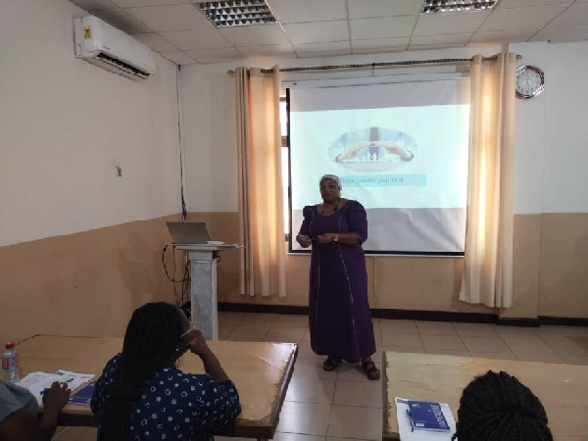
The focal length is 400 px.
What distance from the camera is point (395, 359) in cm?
179

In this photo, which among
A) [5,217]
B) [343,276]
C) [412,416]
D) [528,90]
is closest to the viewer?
[412,416]

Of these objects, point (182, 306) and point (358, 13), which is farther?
point (182, 306)

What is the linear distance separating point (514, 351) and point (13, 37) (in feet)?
14.2

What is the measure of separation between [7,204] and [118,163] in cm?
115

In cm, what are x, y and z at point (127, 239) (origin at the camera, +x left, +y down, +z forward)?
(144, 17, 350)

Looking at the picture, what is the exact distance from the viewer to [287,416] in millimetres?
2551

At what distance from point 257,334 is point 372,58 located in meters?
3.02

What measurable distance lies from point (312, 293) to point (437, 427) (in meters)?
1.82

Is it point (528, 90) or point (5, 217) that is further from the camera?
point (528, 90)

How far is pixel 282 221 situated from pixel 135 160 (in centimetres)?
154

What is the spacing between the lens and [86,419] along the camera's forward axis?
1429mm

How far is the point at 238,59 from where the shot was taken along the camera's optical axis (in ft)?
14.1

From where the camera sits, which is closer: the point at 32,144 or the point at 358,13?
the point at 32,144

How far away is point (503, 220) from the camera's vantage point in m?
3.87

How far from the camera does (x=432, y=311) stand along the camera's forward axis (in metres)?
4.25

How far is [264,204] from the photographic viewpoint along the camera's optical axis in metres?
4.28

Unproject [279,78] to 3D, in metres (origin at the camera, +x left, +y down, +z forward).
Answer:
(0.15, -1.46, 4.17)

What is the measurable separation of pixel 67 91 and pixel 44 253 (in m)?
1.11

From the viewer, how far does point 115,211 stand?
333 centimetres

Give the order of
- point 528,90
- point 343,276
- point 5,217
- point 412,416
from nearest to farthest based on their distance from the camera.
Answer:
point 412,416 → point 5,217 → point 343,276 → point 528,90

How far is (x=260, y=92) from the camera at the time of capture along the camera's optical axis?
4.21 meters

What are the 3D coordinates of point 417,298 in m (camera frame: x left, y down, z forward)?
(-1.30, 0.82, 4.26)
